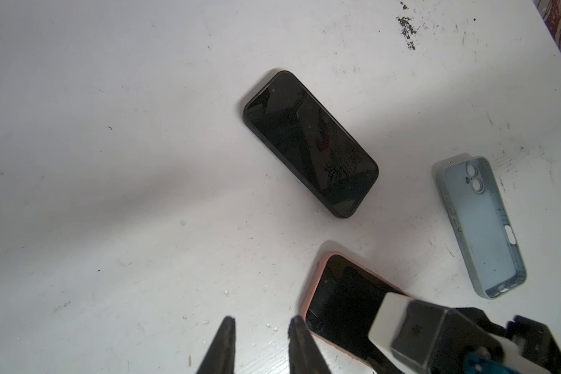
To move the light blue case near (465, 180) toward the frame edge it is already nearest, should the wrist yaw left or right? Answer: left
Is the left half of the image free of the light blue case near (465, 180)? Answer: yes
